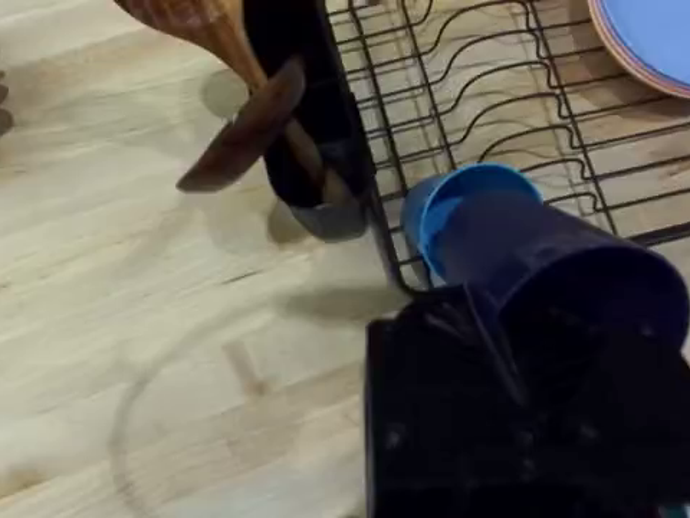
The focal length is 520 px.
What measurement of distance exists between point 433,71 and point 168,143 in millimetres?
228

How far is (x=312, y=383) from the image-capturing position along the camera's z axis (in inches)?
15.43

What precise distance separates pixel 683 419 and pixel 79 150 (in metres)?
0.436

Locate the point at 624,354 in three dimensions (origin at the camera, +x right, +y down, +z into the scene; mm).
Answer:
(78, 27, 144)

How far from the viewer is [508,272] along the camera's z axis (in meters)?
0.183

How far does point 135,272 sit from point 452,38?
328 millimetres

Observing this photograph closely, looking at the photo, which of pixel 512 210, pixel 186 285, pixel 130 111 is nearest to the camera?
pixel 512 210

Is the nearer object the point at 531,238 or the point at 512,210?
the point at 531,238

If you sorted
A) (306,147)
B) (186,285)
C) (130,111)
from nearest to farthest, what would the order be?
1. (306,147)
2. (186,285)
3. (130,111)

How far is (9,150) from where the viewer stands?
1.374ft

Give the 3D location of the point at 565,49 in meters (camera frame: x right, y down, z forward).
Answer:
(0.193, -0.183, 0.456)

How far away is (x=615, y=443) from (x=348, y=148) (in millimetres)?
313

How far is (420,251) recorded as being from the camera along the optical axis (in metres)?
0.304

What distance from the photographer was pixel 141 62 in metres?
0.440

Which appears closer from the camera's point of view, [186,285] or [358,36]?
[186,285]

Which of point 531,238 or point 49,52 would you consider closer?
point 531,238

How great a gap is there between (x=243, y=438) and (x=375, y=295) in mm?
144

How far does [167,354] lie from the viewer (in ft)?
1.284

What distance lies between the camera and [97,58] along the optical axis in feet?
1.440

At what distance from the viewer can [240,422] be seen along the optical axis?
15.11 inches

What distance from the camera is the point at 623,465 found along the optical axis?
0.352 feet

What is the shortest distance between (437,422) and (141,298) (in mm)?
330

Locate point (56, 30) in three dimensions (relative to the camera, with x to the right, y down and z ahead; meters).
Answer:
(-0.240, -0.190, 0.443)
